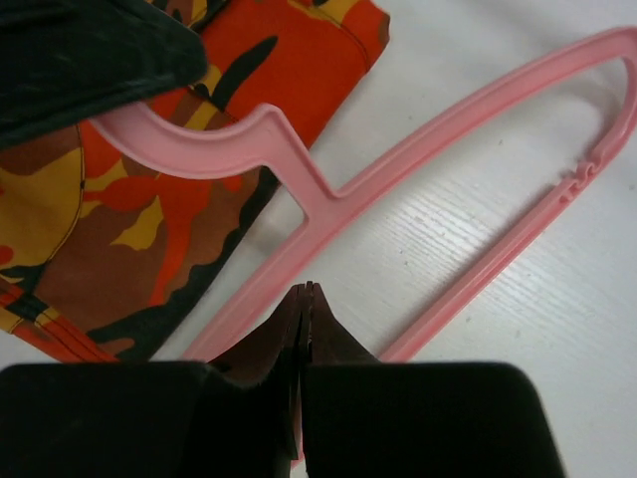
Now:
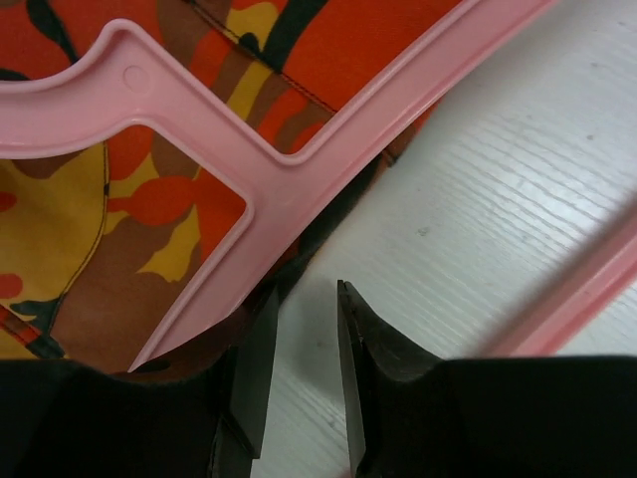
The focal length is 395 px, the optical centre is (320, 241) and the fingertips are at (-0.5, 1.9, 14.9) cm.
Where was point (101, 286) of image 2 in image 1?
[79, 254]
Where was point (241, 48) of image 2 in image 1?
[195, 92]
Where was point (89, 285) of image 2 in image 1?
[68, 254]
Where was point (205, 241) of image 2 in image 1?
[168, 221]
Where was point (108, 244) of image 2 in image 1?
[84, 224]
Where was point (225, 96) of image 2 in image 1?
[182, 122]
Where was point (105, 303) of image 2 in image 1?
[83, 267]
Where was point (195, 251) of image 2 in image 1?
[159, 228]
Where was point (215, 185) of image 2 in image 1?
[174, 182]
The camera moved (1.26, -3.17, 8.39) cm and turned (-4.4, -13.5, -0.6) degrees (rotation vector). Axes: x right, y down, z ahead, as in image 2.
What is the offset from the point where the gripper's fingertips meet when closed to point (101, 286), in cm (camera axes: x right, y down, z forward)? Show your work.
Match in image 1: (79, 254)
Lens distortion: small
Without the rotation = (79, 254) rotated by (4.4, 13.5, 0.6) degrees = (192, 222)
Disparity in x = 192 - 101 = 91 px
Pixels from centre = 192 - 320 = -128 px
Depth = (focal length · move right - pixels from centre · move ahead) / disparity = (395 · 1.26 - (-128) · 8.39) / 91 = (497.7 - (-1073.92)) / 91 = 1571.62 / 91 = 17.3 cm
Right of the camera = (x - centre x) · depth / focal length = (101 - 320) · 17.3 / 395 = -9.6 cm
Down from the camera = (y - centre y) · depth / focal length = (286 - 241) · 17.3 / 395 = 2.0 cm
From the fingertips = (right, down, depth) - fingertips = (-9.6, 2.0, 17.3) - (-0.5, 1.9, 14.9) = (-9.1, 0.1, 2.4) cm
Between the fingers? no
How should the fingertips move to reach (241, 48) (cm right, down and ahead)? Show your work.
Match in image 1: (195, 92)
Lens distortion: small
Without the rotation = (195, 92) rotated by (4.4, 13.5, 0.6) degrees = (291, 63)
Disparity in x = 291 - 241 = 50 px
Pixels from centre = 291 - 320 = -29 px
Depth = (focal length · move right - pixels from centre · move ahead) / disparity = (395 · 1.26 - (-29) · 8.39) / 50 = (497.7 - (-243.31)) / 50 = 741.01 / 50 = 14.8 cm
Right of the camera = (x - centre x) · depth / focal length = (241 - 320) · 14.8 / 395 = -3.0 cm
Down from the camera = (y - centre y) · depth / focal length = (48 - 241) · 14.8 / 395 = -7.2 cm
From the fingertips = (right, down, depth) - fingertips = (-3.0, -7.2, 14.8) - (-0.5, 1.9, 14.9) = (-2.5, -9.1, -0.1) cm
Between the fingers? no
